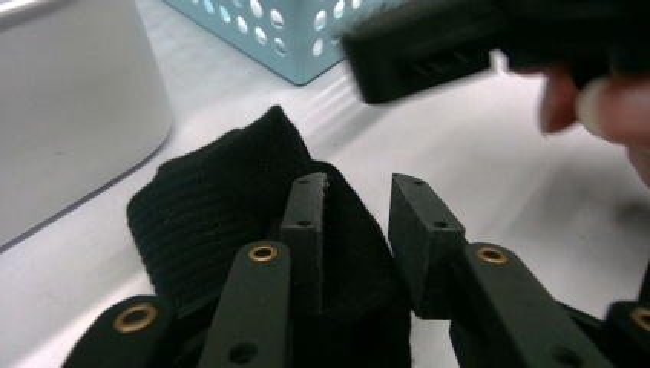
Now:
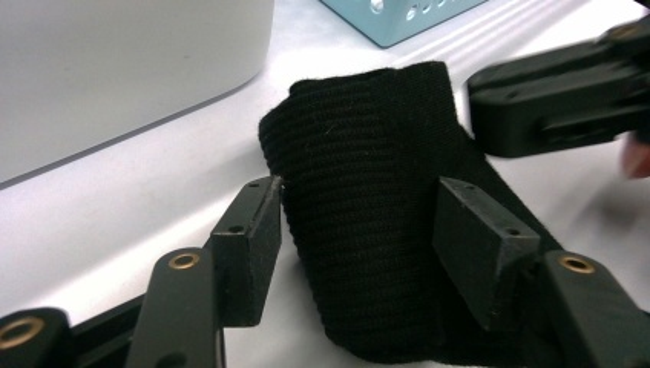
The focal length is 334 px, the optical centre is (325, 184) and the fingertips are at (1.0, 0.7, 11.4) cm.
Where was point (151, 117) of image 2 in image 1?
[46, 213]
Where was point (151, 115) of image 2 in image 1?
[45, 212]
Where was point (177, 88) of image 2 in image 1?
[65, 181]
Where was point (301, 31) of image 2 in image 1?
[215, 84]
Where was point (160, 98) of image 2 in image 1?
[49, 195]
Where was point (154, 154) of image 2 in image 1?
[54, 249]
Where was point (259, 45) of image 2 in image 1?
[149, 118]
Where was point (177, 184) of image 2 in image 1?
[77, 278]
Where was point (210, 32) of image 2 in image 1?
[82, 125]
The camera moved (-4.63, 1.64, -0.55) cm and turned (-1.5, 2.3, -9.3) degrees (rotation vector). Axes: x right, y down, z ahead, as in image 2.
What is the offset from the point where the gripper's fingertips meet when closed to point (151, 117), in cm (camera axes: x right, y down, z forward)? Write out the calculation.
Match in image 1: (46, 213)
Lens distortion: small
With the camera's turn undone = (46, 213) rotated by (1.5, -2.3, 9.3) degrees = (22, 157)
Disparity in x = 22 - 151 = -129 px
Pixels from centre = 22 - 325 = -303 px
Depth = (focal length * move right - pixels from centre * move ahead) / disparity = (334 * (-4.63) - (-303) * (-0.55)) / (-129) = (-1546.42 - 166.65) / (-129) = -1713.07 / (-129) = 13.3 cm
Right of the camera = (x - centre x) * depth / focal length = (151 - 325) * 13.3 / 334 = -6.9 cm
Down from the camera = (y - centre y) * depth / focal length = (117 - 184) * 13.3 / 334 = -2.7 cm
From the fingertips = (right, down, depth) - fingertips = (-6.9, -2.7, 13.3) - (1.0, 0.7, 11.4) = (-7.9, -3.4, 1.9) cm
Would the fingertips close on that exact spot? no
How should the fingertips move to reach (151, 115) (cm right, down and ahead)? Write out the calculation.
Match in image 1: (45, 212)
Lens distortion: small
With the camera's turn undone = (45, 212) rotated by (1.5, -2.3, 9.3) degrees = (21, 156)
Disparity in x = 21 - 151 = -130 px
Pixels from centre = 21 - 325 = -304 px
Depth = (focal length * move right - pixels from centre * move ahead) / disparity = (334 * (-4.63) - (-304) * (-0.55)) / (-130) = (-1546.42 - 167.2) / (-130) = -1713.62 / (-130) = 13.2 cm
Right of the camera = (x - centre x) * depth / focal length = (151 - 325) * 13.2 / 334 = -6.9 cm
Down from the camera = (y - centre y) * depth / focal length = (115 - 184) * 13.2 / 334 = -2.7 cm
From the fingertips = (right, down, depth) - fingertips = (-6.9, -2.7, 13.2) - (1.0, 0.7, 11.4) = (-7.9, -3.4, 1.8) cm
Would the fingertips close on that exact spot? no
